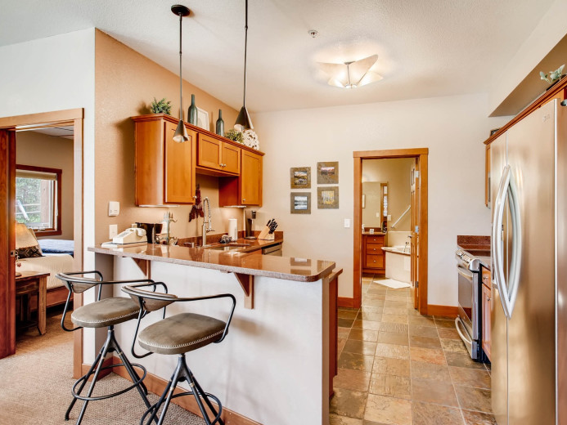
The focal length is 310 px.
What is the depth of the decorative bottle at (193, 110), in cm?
314.1
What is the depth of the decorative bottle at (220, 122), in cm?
368.6
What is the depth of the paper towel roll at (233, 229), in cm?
418.2
